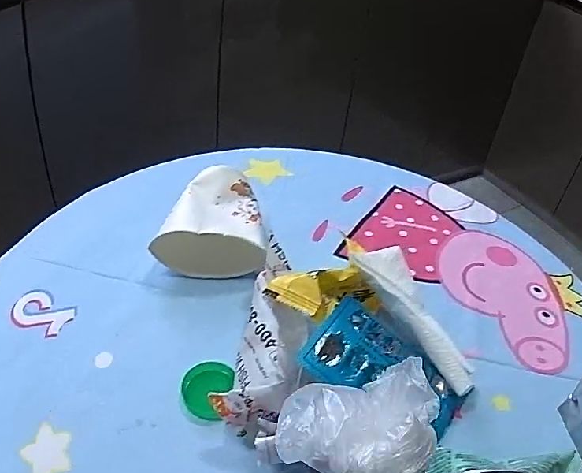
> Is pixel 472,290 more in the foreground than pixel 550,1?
yes
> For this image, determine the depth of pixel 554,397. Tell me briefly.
The distance from the camera to pixel 554,397 is 0.291m.
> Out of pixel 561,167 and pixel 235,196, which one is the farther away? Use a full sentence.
In terms of distance to the camera, between pixel 561,167 and pixel 235,196 the larger belongs to pixel 561,167.
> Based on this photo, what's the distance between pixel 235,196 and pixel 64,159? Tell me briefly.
Taking depth into account, pixel 235,196 and pixel 64,159 are 0.553m apart.
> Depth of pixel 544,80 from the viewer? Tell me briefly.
Measured from the camera, pixel 544,80 is 1.344m away.
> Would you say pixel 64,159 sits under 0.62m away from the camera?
no
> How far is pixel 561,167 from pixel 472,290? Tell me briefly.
The Euclidean distance from pixel 561,167 to pixel 472,290 measures 1.274m.
